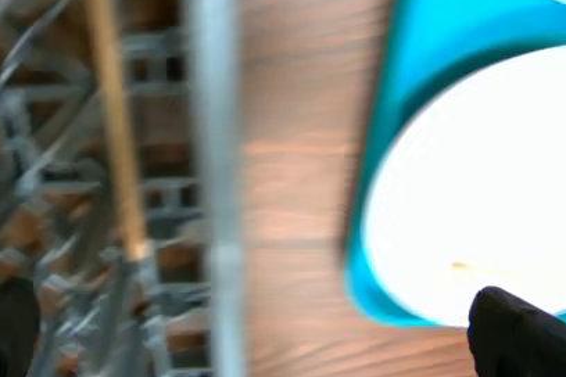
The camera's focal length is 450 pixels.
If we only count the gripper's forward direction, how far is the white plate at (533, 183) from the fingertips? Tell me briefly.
Roughly 16.5 cm ahead of the tips.
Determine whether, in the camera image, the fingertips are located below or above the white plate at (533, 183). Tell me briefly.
In the camera image, the fingertips are below the white plate at (533, 183).
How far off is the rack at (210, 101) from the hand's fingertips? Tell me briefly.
Close to 6.2 cm.
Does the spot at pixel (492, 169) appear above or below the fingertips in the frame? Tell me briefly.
The spot at pixel (492, 169) appears above the fingertips in the frame.
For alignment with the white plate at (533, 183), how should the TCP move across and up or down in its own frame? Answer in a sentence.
It's 17.0 cm to the right and 7.1 cm down in the gripper's frame.
